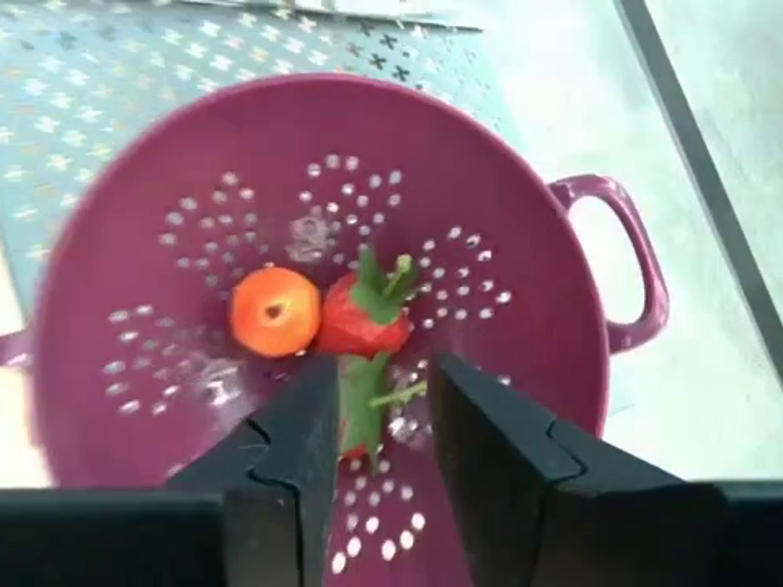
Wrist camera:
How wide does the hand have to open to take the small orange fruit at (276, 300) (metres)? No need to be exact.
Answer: 0.03 m
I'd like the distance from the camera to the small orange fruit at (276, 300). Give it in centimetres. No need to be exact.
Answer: 17 cm
